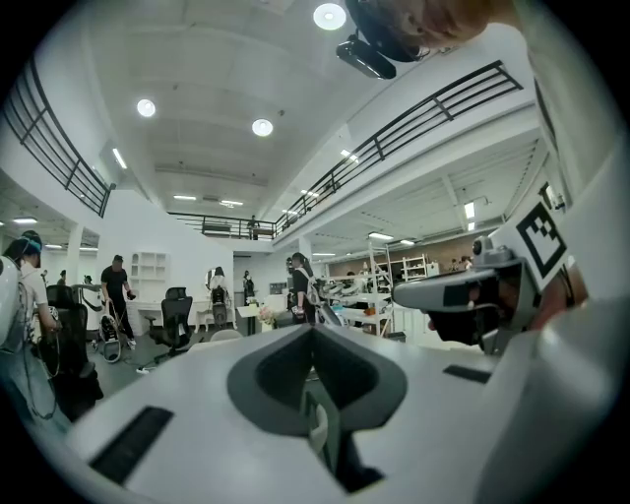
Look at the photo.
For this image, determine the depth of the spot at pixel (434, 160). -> Looks like 4.9 ft.
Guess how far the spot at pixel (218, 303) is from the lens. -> About 9.7 ft.
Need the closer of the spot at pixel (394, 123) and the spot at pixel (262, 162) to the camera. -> The spot at pixel (394, 123) is nearer.
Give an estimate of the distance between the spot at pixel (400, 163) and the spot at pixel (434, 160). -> I get 1.6 ft.
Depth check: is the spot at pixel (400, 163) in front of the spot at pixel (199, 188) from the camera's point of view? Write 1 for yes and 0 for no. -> 1
